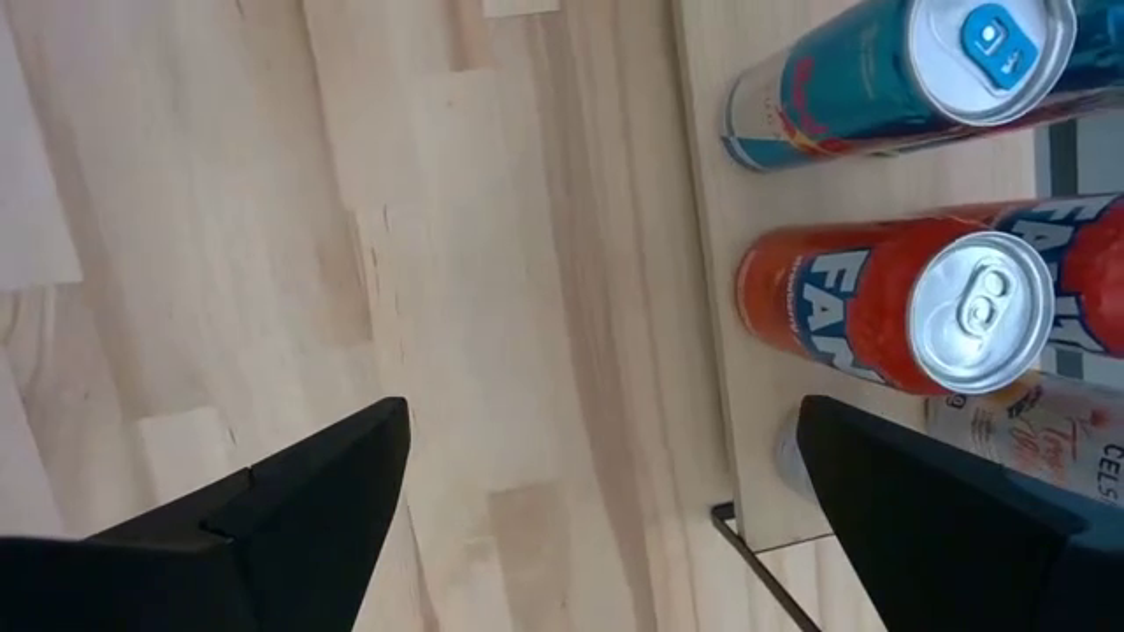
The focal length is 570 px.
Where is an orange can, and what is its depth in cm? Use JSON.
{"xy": [907, 301], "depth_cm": 18.5}
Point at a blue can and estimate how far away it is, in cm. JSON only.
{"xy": [919, 69], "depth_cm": 16.2}
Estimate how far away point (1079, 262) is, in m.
0.210
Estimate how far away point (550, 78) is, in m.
0.319
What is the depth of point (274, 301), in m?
0.314
